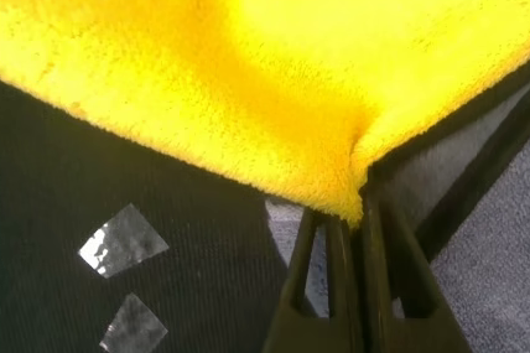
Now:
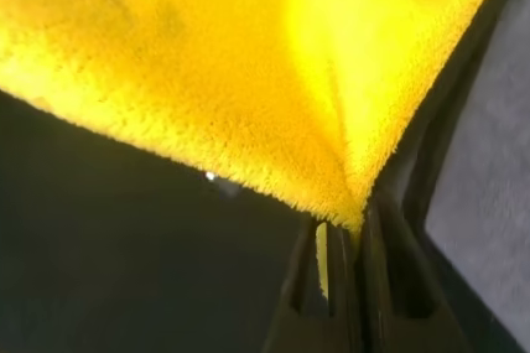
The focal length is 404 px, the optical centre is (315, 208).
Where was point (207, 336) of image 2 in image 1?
out of view
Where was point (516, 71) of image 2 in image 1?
[491, 210]
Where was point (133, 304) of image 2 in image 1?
out of view
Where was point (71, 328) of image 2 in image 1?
out of view
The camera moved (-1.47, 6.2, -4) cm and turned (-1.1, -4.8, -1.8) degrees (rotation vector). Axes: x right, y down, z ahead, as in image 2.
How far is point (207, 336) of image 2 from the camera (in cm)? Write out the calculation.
Match in image 1: out of view, so can't triangulate
Depth by eye: about 22.4 cm
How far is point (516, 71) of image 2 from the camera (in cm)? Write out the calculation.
Match in image 1: (491, 210)
Lens distortion: small
Corrected for the turn = (491, 210) rotated by (1.1, 4.8, 1.8) degrees = (533, 208)
Disparity in y = 208 - 71 = 137 px
Pixels from centre = 208 - 208 = 0 px
Depth = (focal length * move down - pixels from centre * move ahead) / disparity = (404 * 6.2 - 0 * (-4)) / 137 = (2504.8 - 0) / 137 = 2504.8 / 137 = 18.3 cm
